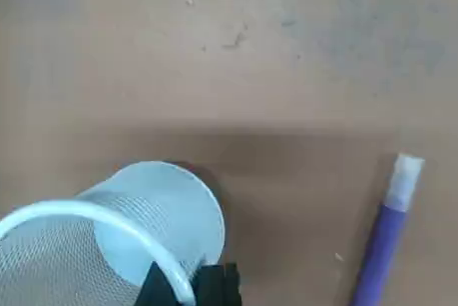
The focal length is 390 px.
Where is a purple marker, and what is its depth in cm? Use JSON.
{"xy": [381, 251], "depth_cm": 25.2}
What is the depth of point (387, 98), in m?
0.242
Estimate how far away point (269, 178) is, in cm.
25.4
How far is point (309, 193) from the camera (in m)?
0.255
